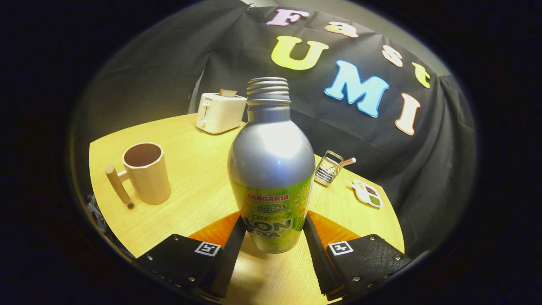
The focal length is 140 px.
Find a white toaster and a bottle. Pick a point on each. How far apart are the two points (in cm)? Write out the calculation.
White toaster: pixel (221, 109), depth: about 48.3 cm
Bottle: pixel (272, 155), depth: about 7.6 cm
Difference across the image: about 29.9 cm
Depth difference = 48.3 - 7.6 = 40.7 cm
Total distance = sqrt(difference across the image^2 + depth difference^2) = sqrt(29.9^2 + 40.7^2) = 50.5 cm
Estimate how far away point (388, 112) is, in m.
0.547
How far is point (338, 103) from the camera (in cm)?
64.0
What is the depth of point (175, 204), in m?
0.215
